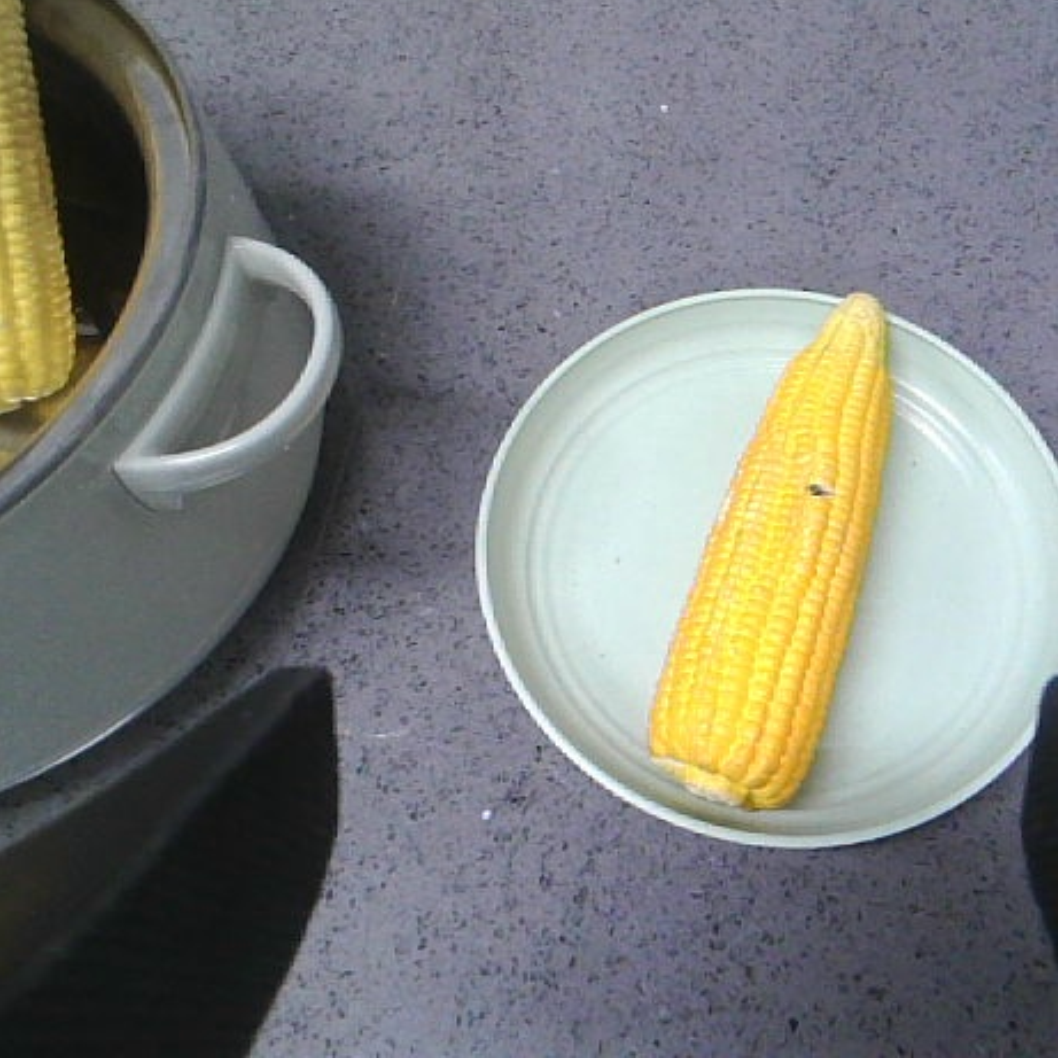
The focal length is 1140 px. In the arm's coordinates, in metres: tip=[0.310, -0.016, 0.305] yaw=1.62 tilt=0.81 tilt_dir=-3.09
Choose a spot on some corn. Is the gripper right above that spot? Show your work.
Corn: at (747, 685)
Spot straight below the gripper: (669, 925)
Offset right in the image ≈ 0.021 m
Offset up in the image ≈ 0.060 m
Image right, in the arm's axes = (cos(yaw), sin(yaw)) = (cos(1.62), sin(1.62)) = (-0.049, 0.999)
Image up, in the arm's axes = (-sin(yaw), cos(yaw)) = (-0.999, -0.049)
Move = offset right × image right + offset up × image up = 0.021 × (-0.049, 0.999) + 0.060 × (-0.999, -0.049) = (-0.061, 0.018) m
Goal = tip + move = (0.310, -0.016) + (-0.061, 0.018) = (0.249, 0.002) m
Length of the move = √((-0.061)² + 0.018²) = 0.064 m
Lined up (within 0.02 m)? 0.064 ≥ 0.02, so no
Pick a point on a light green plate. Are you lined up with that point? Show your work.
Light green plate: at (613, 462)
Spot straight below the gripper: (669, 925)
Offset right in the image ≈ -0.022 m
Offset up in the image ≈ 0.148 m
Image right, in the arm's axes = (cos(yaw), sin(yaw)) = (cos(1.62), sin(1.62)) = (-0.049, 0.999)
Image up, in the arm's axes = (-sin(yaw), cos(yaw)) = (-0.999, -0.049)
Move = offset right × image right + offset up × image up = -0.022 × (-0.049, 0.999) + 0.148 × (-0.999, -0.049) = (-0.147, -0.029) m
Goal = tip + move = (0.310, -0.016) + (-0.147, -0.029) = (0.163, -0.045) m
Length of the move = √((-0.147)² + (-0.029)²) = 0.150 m
Lined up (within 0.02 m)? 0.150 ≥ 0.02, so no
